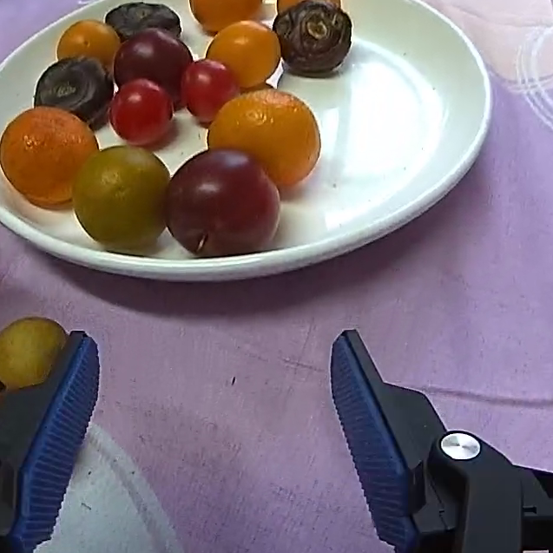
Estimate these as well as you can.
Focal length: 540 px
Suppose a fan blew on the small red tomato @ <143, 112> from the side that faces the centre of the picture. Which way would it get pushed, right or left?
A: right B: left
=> B
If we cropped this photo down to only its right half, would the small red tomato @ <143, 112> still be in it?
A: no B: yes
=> A
